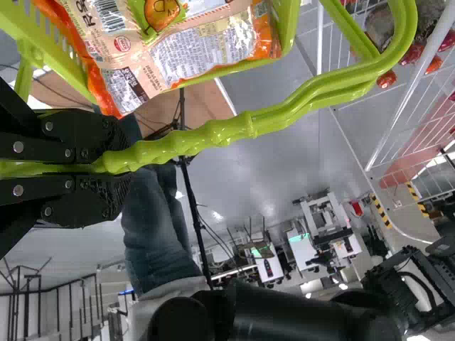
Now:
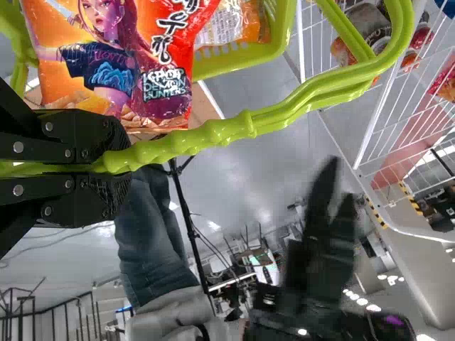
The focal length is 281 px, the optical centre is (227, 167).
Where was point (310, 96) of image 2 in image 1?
moved
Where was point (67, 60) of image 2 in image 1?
moved
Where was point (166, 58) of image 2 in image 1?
moved
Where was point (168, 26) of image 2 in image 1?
moved
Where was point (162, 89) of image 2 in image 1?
moved
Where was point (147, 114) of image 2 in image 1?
moved
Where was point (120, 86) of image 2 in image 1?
moved
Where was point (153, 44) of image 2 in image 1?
moved
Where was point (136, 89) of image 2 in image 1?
moved
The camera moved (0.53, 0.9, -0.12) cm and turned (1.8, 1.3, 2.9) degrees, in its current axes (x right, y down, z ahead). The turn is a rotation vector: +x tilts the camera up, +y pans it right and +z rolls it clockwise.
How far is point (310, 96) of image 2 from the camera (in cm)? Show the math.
Match in image 1: it moved, so can't triangulate
Estimated depth ≈ 17.8 cm
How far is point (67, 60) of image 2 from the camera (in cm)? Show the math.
Match in image 1: it moved, so can't triangulate
Estimated depth ≈ 22.6 cm
